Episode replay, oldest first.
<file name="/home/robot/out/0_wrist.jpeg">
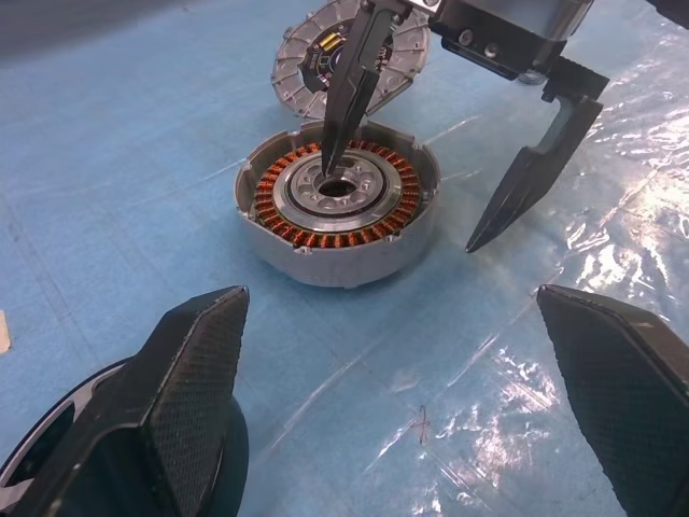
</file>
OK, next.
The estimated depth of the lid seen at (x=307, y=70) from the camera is twenty-five centimetres.
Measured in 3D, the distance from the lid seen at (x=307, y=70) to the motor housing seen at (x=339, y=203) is eleven centimetres.
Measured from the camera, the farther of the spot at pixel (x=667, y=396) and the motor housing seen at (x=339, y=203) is the motor housing seen at (x=339, y=203).
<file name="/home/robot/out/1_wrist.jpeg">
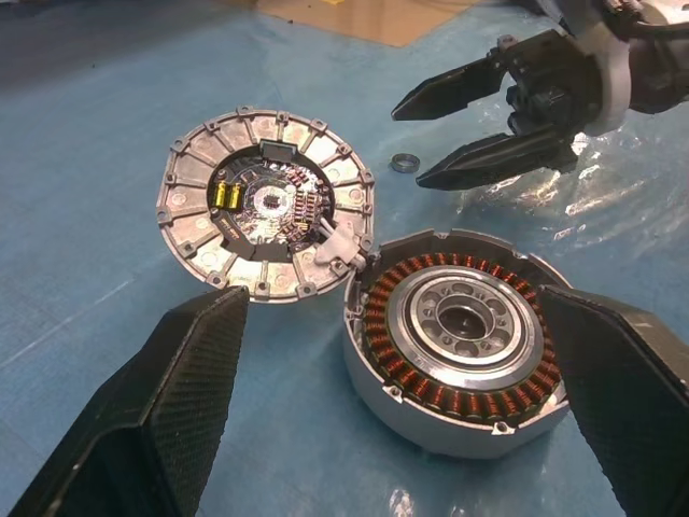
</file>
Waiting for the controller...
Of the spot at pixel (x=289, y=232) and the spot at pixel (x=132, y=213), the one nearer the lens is the spot at pixel (x=289, y=232).
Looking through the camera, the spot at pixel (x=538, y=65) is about twenty-three centimetres away.
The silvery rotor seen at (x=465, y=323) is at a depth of sixteen centimetres.
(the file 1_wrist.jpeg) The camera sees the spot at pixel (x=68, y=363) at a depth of eighteen centimetres.
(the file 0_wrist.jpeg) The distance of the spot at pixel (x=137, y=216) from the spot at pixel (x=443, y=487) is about twenty-one centimetres.
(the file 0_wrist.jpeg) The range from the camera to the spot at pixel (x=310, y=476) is fifteen centimetres.
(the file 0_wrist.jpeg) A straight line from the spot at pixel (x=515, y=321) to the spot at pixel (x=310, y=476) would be eleven centimetres long.
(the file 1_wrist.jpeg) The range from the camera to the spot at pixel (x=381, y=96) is thirty-eight centimetres.
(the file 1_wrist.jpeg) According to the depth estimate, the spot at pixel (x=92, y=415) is six centimetres from the camera.
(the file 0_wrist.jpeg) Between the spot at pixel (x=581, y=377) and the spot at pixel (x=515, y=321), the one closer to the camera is the spot at pixel (x=581, y=377).
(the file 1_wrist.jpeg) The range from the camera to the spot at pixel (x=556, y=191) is twenty-nine centimetres.
